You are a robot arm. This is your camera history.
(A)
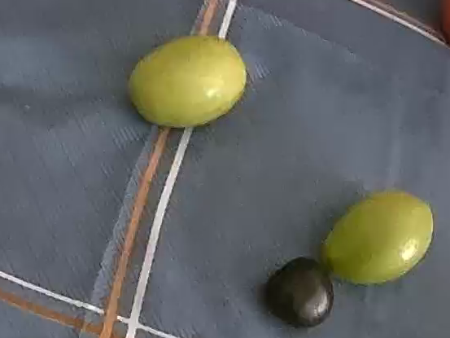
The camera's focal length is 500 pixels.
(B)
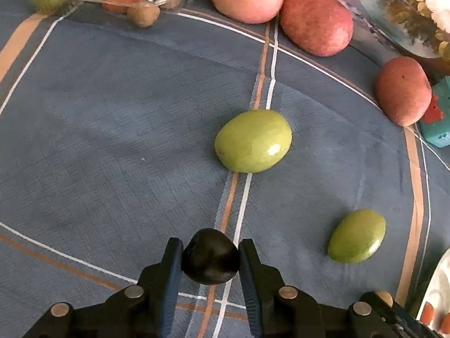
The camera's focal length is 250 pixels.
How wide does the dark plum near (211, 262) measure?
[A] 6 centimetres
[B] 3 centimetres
[B] 3 centimetres
